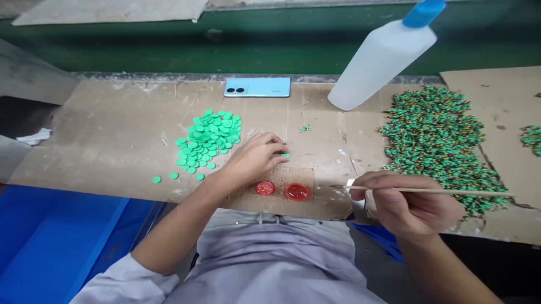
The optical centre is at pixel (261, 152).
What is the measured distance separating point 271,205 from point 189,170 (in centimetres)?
19.3

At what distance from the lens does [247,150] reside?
211 millimetres

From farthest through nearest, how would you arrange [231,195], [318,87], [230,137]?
[318,87], [230,137], [231,195]

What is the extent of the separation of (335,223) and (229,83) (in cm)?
54.2

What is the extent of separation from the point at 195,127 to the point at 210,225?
1.154 feet

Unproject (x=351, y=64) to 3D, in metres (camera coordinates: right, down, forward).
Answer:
(0.149, -0.193, 0.218)

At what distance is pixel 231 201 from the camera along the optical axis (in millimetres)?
257

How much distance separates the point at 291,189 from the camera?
25.2 centimetres

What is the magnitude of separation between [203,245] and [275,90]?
54.8 centimetres

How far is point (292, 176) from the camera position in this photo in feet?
0.856

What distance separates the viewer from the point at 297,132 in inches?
11.49

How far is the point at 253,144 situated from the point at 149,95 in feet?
1.236

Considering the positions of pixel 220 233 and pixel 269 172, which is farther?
pixel 220 233

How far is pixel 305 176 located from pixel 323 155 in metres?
0.071

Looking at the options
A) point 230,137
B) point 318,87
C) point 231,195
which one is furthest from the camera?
point 318,87

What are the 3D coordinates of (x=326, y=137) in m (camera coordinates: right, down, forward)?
(0.138, -0.043, 0.284)

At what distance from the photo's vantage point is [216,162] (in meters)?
0.289

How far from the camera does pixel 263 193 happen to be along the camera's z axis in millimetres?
224

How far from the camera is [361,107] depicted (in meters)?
0.303

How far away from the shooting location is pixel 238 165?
0.203m

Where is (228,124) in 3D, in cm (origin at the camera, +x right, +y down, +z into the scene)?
(-7.5, -8.7, 30.0)
